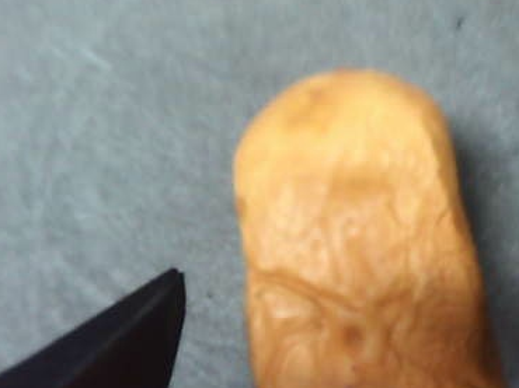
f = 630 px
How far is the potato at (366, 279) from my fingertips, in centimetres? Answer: 1.8 centimetres
